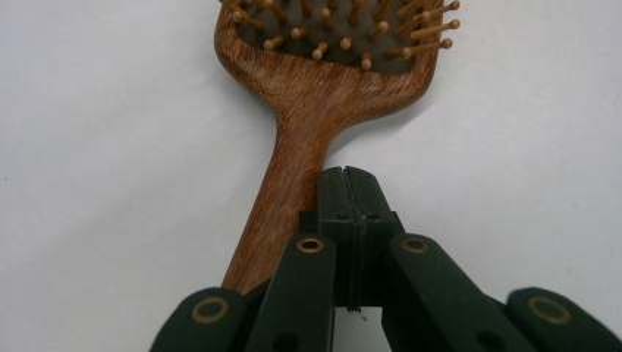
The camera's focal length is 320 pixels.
depth at the point at (605,62) (m) ... 0.137
Euclidean the point at (524,254)–the point at (217,49) (m) ... 0.131
Distance (the point at (605,62), the point at (121,68)) (m) ... 0.204
depth order the point at (283,134) vs the point at (121,68) - farther ... point at (121,68)
the point at (81,257) ↔ the point at (283,134) distance (m) ... 0.079
the point at (81,257) distance to camera (m) ... 0.106
the point at (524,254) depth from viewpoint (m) ... 0.112
